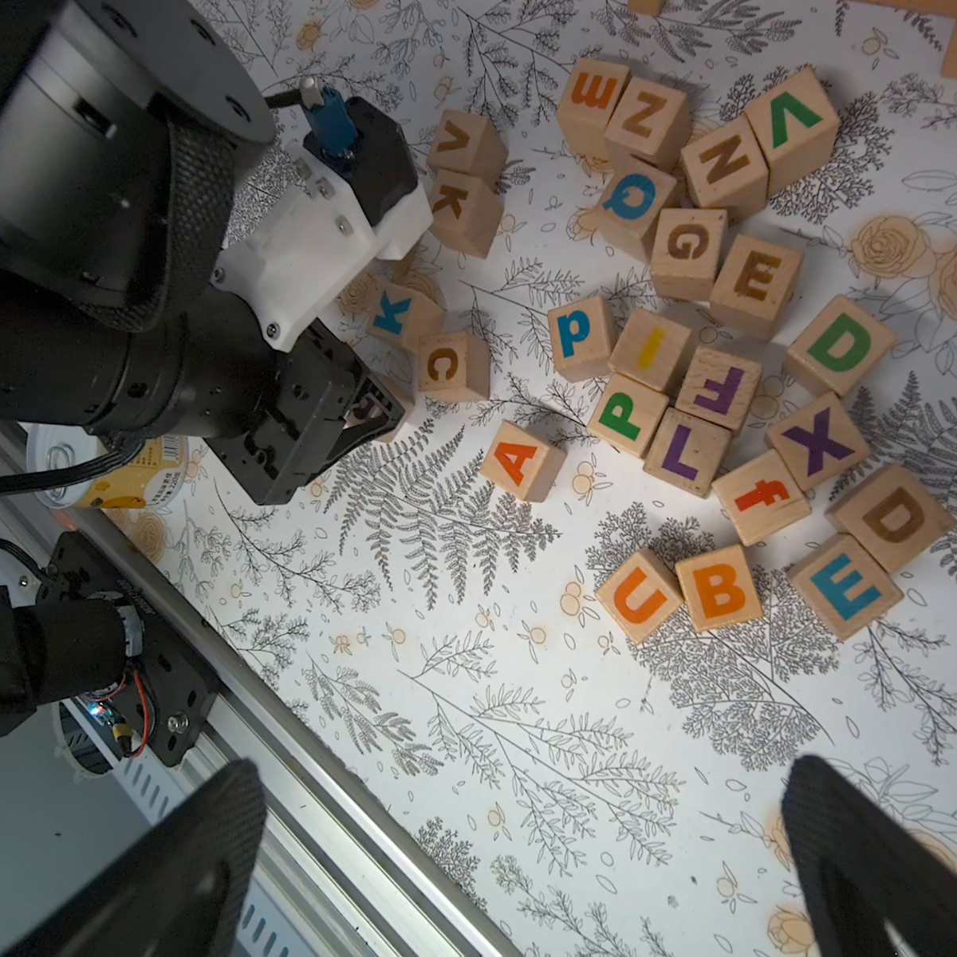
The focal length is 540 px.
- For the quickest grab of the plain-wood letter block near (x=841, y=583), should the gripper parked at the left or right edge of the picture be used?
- Right.
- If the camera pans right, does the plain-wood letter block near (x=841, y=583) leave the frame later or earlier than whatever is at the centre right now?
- Later.
